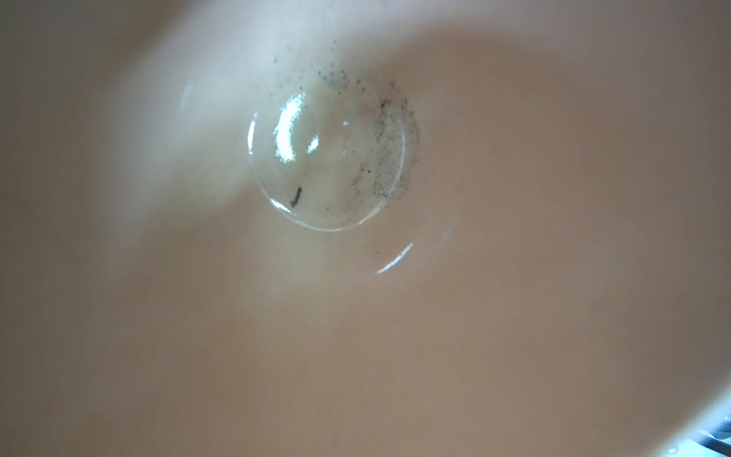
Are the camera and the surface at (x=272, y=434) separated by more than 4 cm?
yes
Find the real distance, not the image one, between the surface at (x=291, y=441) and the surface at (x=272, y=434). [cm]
approximately 0.4 cm
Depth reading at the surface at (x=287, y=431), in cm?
approximately 5.6 cm
